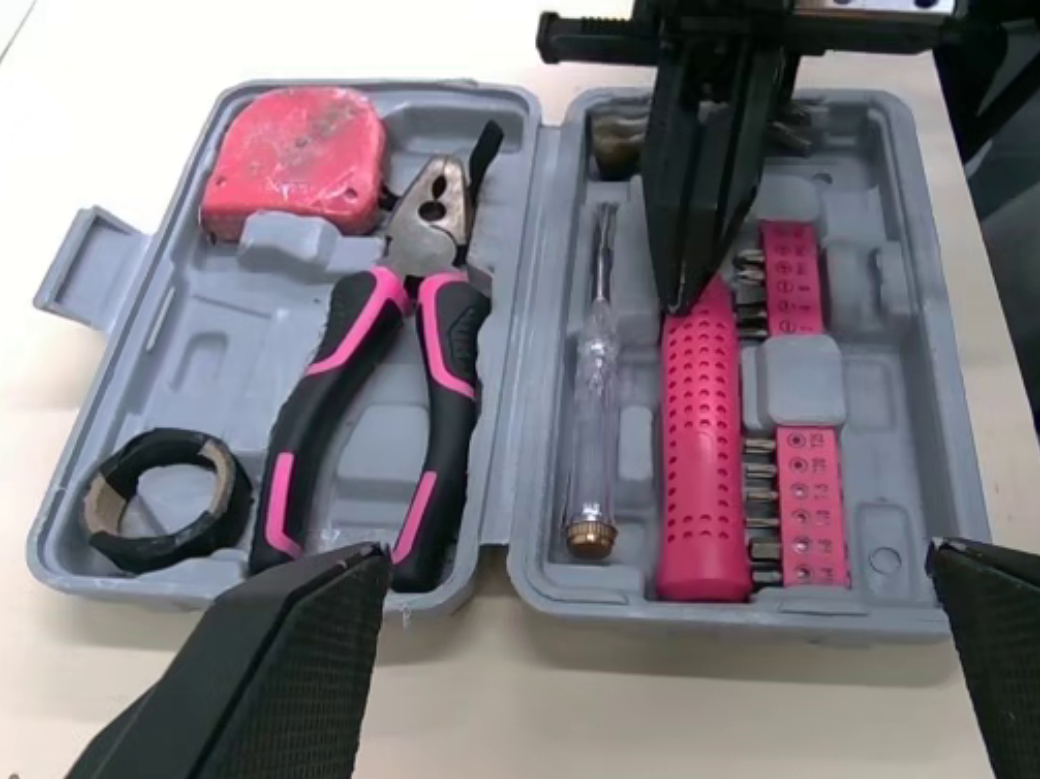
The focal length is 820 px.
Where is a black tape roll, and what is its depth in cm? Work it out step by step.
Position in the image: (158, 449)
Edges: (83, 521), (243, 473)
Apparent size = √((243 - 83)² + (521 - 473)²) = 167 px
True size ≈ 4.3 cm
Distance from the camera = focal length · true size / apparent size = 820 · 4.3 / 167 = 21.1 cm
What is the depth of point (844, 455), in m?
0.230
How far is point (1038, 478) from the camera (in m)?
0.241
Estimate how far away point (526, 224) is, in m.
0.259
